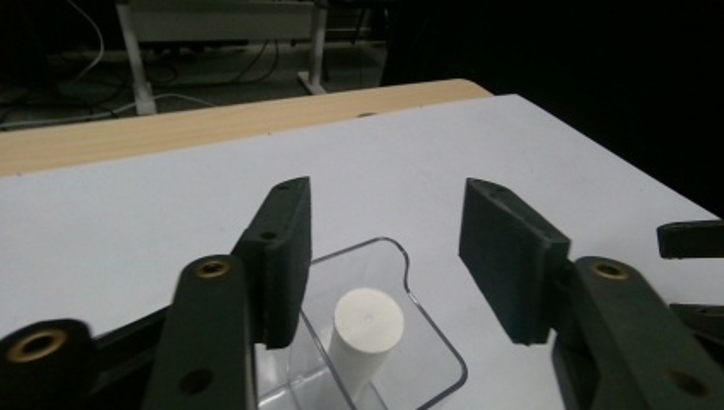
Measured from the camera, the white cylinder at (367, 328) is 5.6 inches away.
Going straight from the white cylinder at (367, 328) to the spot at (356, 190) covers 7.8 inches.
When the spot at (373, 127) and the spot at (518, 392) are compared by distance to the camera, the closer is the spot at (518, 392).
The distance from the camera to the spot at (439, 200) comes out to 13.4 inches.
From where the picture was taken, the spot at (434, 132) is about 17.0 inches away.
The spot at (40, 84) has a depth from the camera of 45.1 inches.
Of the spot at (103, 45) and the spot at (356, 190), the one nearer the lens is the spot at (356, 190).
